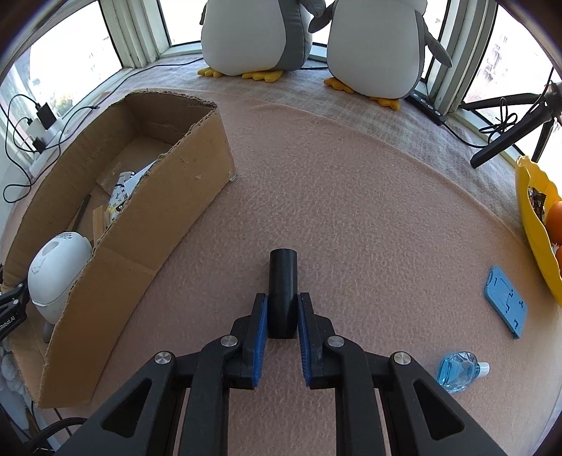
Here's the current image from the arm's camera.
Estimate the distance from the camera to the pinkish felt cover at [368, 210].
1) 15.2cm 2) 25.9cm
1
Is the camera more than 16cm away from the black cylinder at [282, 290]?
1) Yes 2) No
2
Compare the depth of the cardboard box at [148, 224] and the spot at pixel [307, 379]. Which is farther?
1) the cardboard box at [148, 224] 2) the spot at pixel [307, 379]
1
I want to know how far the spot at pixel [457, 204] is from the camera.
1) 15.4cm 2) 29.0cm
1
